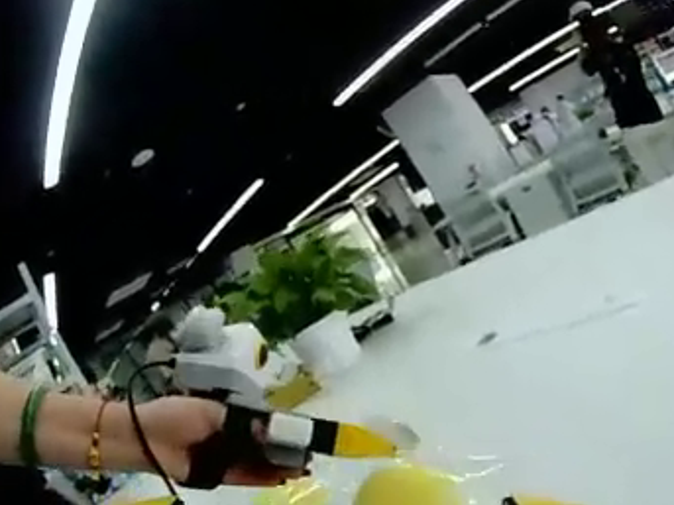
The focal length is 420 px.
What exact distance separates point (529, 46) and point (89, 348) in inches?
314.69

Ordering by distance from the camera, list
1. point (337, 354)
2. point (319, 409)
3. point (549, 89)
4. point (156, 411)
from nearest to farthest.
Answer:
point (156, 411) → point (319, 409) → point (337, 354) → point (549, 89)

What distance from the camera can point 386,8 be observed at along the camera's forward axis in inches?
130.24

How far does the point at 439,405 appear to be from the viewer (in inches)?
19.74

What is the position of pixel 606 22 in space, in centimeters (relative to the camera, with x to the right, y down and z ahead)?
(170.6, -160.1, 198.6)

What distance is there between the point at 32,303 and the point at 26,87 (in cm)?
131.1

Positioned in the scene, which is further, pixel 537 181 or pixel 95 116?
pixel 537 181

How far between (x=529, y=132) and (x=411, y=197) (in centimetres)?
194.6

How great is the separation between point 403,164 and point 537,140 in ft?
6.343

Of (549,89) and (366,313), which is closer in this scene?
(366,313)

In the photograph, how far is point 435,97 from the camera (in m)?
5.471

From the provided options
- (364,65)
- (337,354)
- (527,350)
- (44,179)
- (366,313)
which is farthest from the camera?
(364,65)

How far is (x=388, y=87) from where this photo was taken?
5414 millimetres

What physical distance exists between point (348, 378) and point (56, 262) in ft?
14.095

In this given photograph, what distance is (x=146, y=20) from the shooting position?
2.066m

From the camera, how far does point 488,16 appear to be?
15.028 ft

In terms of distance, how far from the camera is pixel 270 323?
953 mm

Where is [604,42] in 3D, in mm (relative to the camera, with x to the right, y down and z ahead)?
(1611, -1392, 1945)

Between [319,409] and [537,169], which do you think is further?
[537,169]

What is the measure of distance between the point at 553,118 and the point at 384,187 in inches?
104.01

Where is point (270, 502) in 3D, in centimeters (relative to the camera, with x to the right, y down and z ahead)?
(-7.9, 28.1, 40.6)

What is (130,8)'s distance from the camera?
1890 millimetres

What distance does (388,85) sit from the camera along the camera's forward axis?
5387mm
